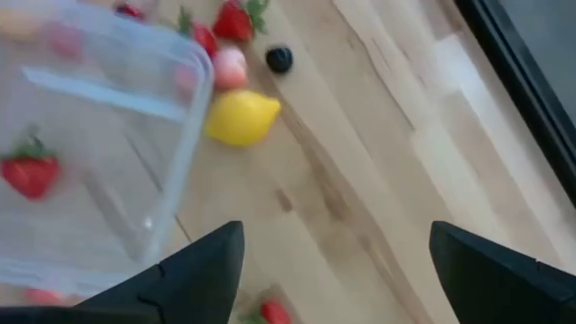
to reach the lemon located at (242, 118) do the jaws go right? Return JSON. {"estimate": false}
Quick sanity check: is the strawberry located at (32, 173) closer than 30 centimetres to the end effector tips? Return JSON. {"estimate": true}
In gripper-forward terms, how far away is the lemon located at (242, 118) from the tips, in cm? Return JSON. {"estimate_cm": 15.8}
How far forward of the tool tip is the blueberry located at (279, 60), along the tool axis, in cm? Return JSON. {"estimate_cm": 20.6}
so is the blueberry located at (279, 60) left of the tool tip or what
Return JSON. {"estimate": true}
